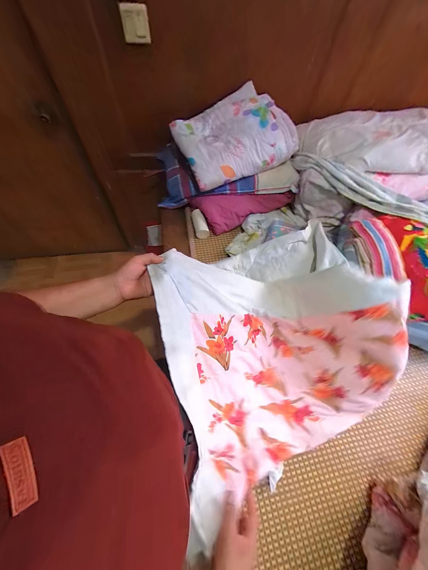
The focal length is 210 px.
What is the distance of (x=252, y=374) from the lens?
57.3cm

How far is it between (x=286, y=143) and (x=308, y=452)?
1.08m

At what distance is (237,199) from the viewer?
92.6cm

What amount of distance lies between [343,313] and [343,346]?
4.41 inches

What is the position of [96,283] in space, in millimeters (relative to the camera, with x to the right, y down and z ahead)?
(-210, -3, 376)

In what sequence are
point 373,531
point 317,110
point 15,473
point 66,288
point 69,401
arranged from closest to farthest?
point 15,473, point 69,401, point 66,288, point 373,531, point 317,110

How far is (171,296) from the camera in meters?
0.40

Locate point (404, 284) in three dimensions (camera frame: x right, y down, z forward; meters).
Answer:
(0.504, 0.000, 0.555)

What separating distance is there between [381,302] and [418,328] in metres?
0.30

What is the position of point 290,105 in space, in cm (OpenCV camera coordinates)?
(39.4, -92.1, 107.4)

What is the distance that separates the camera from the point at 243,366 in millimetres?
559

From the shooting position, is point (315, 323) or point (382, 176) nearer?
point (315, 323)

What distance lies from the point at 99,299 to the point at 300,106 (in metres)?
1.35

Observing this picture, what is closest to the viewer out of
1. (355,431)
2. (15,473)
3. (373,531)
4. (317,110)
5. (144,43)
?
(15,473)

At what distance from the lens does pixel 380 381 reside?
585 mm

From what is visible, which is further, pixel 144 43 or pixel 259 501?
pixel 144 43

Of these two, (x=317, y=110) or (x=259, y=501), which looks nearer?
(x=259, y=501)

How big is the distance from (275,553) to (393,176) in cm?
119.5

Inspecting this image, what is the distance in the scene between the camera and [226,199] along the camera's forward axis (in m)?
0.91

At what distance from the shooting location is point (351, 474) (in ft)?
1.83

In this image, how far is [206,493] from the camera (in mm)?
361

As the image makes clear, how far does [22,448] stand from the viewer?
0.469 feet

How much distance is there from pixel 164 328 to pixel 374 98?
1.56 meters
